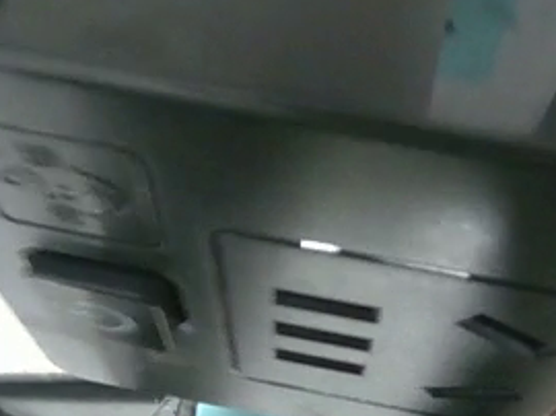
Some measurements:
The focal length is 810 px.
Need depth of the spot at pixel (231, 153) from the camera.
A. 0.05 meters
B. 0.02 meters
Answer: A. 0.05 meters
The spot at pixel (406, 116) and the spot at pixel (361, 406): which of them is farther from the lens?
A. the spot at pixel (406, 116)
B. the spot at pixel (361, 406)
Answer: B. the spot at pixel (361, 406)
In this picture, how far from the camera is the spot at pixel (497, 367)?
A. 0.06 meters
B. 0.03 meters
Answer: A. 0.06 meters
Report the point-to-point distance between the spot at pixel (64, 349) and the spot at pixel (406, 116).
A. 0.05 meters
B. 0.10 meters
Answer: A. 0.05 meters
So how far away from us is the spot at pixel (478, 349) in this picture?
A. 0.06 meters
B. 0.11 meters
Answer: A. 0.06 meters
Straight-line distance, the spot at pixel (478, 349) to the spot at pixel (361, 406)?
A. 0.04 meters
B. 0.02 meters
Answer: B. 0.02 meters
